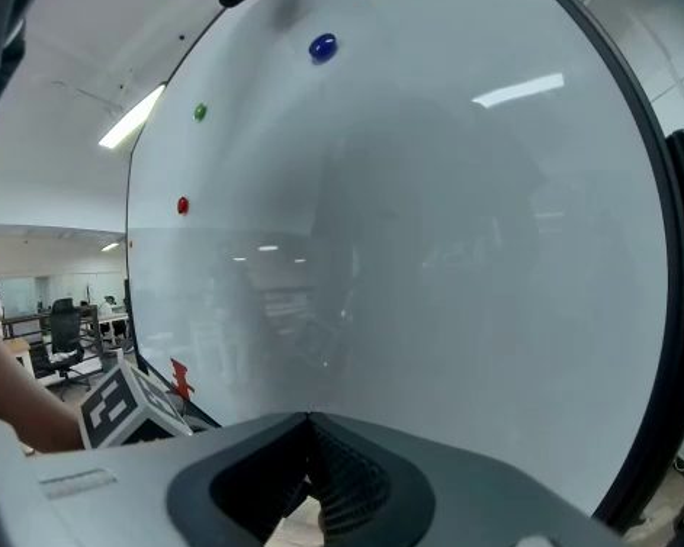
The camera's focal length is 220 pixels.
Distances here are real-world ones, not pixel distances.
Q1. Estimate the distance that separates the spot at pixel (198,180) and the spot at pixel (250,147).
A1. 13.6 cm

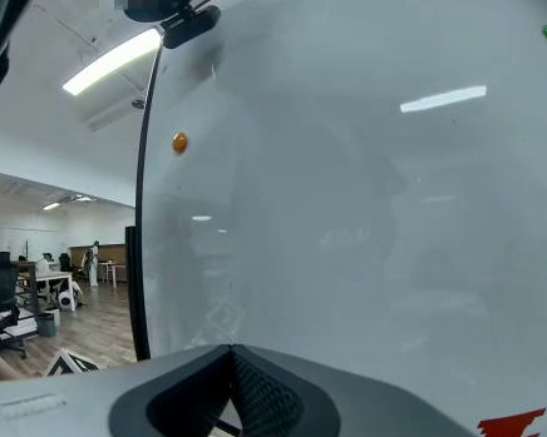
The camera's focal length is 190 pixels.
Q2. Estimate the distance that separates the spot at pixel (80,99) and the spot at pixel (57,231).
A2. 302.1 cm

